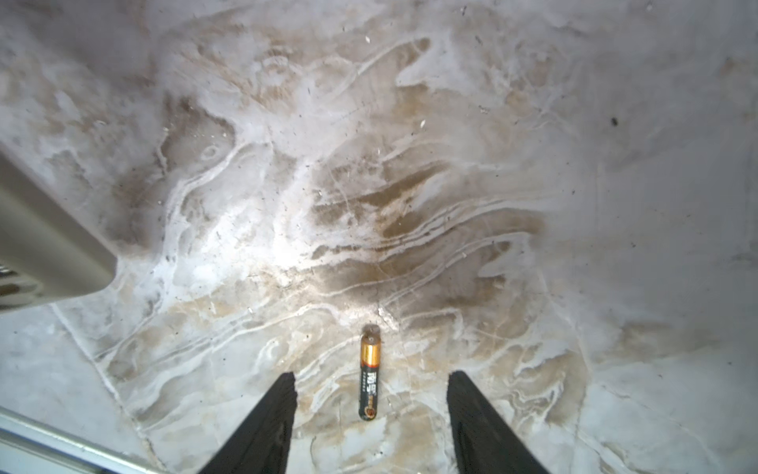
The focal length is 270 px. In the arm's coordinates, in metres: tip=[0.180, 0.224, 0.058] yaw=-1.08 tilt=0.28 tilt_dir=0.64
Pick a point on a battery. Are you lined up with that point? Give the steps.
Battery: at (369, 341)
Spot straight below the gripper: (373, 319)
Gap right in the image ≈ -0.002 m
Gap up in the image ≈ -0.007 m
Image right, in the arm's axes = (cos(yaw), sin(yaw)) = (cos(-1.08), sin(-1.08)) = (0.471, -0.882)
Image up, in the arm's axes = (-sin(yaw), cos(yaw)) = (0.882, 0.471)
Move = gap right * image right + gap up * image up = -0.002 * (0.471, -0.882) + (-0.007) * (0.882, 0.471) = (-0.007, -0.002) m
Target = tip + move = (0.180, 0.224) + (-0.007, -0.002) = (0.173, 0.222) m
Length of the move = sqrt((-0.007)^2 + (-0.002)^2) = 0.007 m
Lined up (within 0.02 m)? 0.007 < 0.02, so yes
